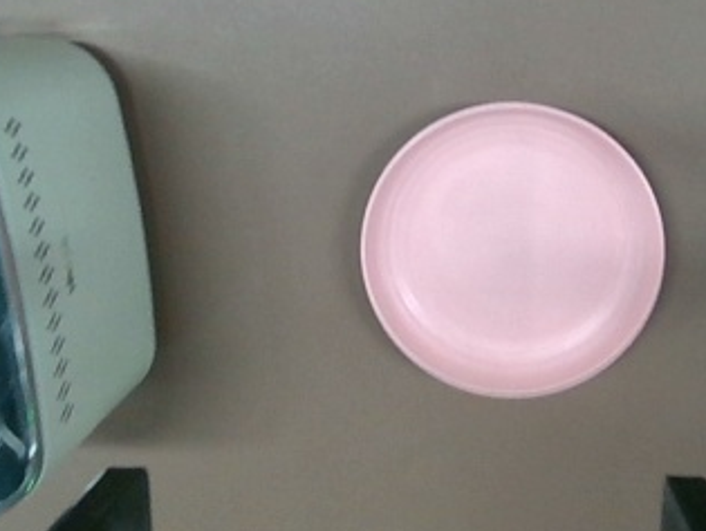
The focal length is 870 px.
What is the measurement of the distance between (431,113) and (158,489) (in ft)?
1.138

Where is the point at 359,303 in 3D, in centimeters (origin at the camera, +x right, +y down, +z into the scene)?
(0.6, 2.6, 61.4)

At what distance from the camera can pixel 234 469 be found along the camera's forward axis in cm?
66.4

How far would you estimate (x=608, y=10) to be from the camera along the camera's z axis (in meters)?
0.531

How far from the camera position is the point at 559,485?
625 mm

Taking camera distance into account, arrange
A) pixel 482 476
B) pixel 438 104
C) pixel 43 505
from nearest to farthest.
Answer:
pixel 438 104
pixel 482 476
pixel 43 505

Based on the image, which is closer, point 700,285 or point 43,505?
point 700,285

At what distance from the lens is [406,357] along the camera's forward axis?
619 mm

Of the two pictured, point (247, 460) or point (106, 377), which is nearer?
point (106, 377)

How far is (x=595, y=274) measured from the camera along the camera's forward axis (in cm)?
57.9

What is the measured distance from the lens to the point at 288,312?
2.048 ft

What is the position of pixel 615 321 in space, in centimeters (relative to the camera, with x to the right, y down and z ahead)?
(17.9, 3.8, 57.9)

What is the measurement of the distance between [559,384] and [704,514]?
0.469 metres

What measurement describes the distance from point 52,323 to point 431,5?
0.295 metres

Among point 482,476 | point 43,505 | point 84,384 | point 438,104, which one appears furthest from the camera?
point 43,505

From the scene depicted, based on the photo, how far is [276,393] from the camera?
0.642 meters

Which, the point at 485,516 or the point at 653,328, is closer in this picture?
the point at 653,328

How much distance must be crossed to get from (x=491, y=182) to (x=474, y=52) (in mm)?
87

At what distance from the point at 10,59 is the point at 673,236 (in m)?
0.421

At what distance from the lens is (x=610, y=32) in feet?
1.753

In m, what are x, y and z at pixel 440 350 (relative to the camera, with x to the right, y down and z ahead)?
(0.062, 0.058, 0.605)

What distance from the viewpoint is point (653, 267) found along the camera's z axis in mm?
560

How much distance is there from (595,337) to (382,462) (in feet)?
0.590
